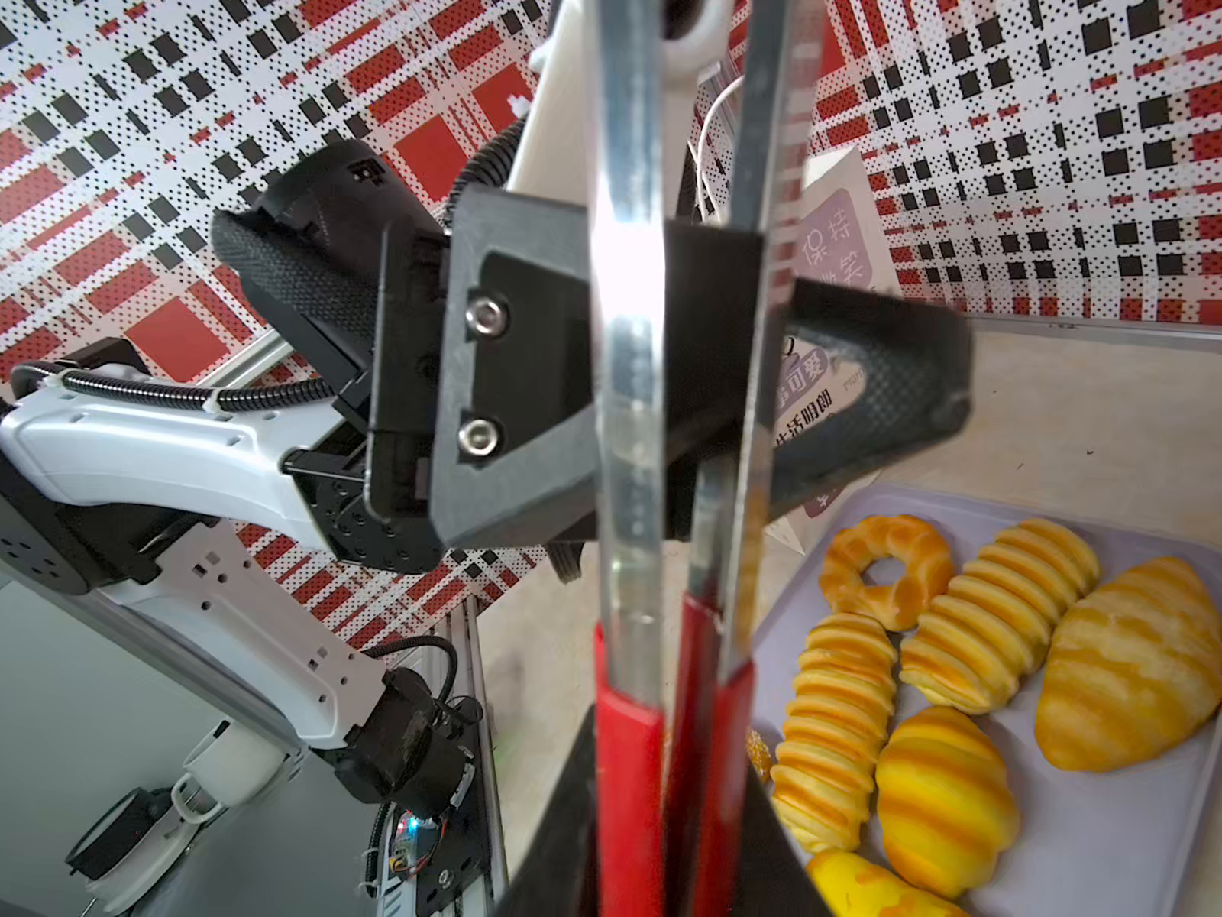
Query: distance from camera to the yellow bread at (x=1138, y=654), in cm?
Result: ~26.9 cm
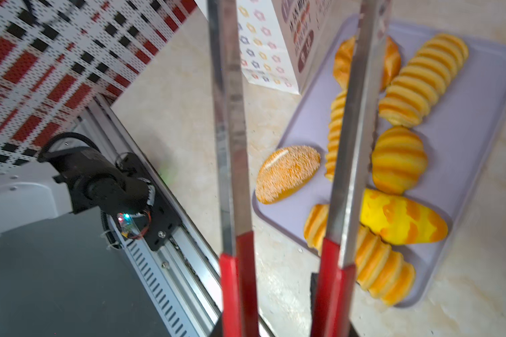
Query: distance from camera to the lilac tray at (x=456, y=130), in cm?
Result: ~32.0 cm
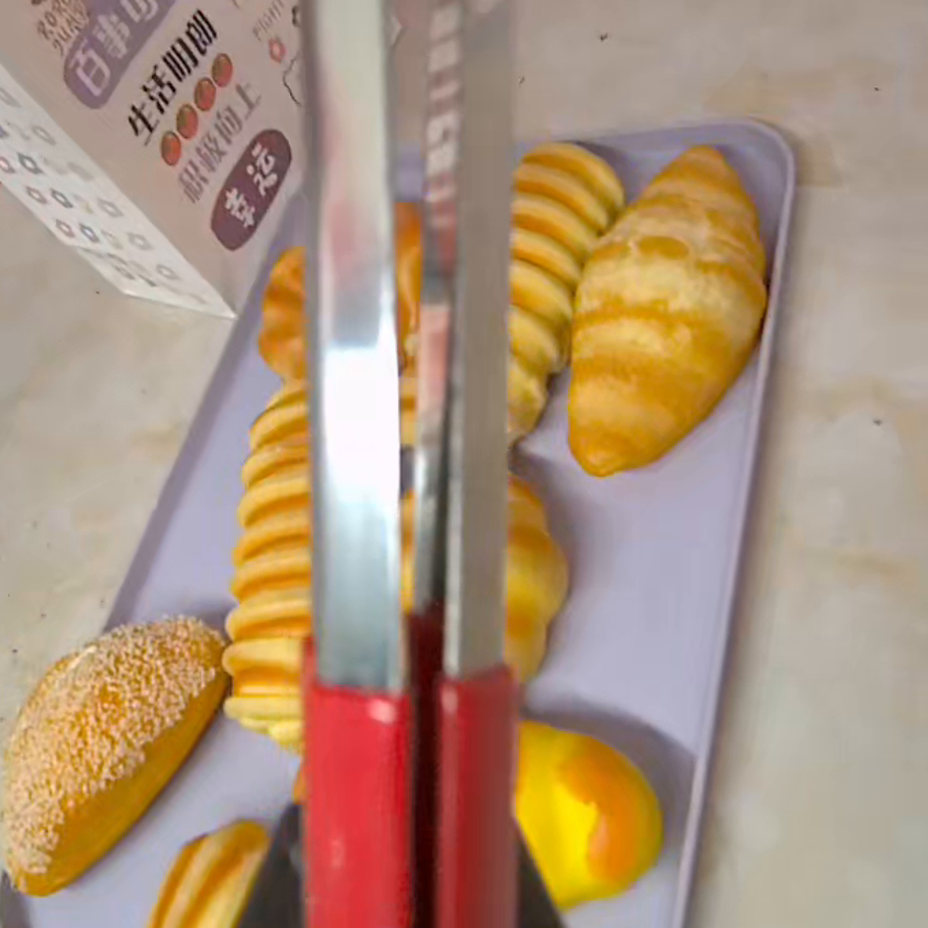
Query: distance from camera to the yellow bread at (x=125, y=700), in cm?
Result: ~34.9 cm
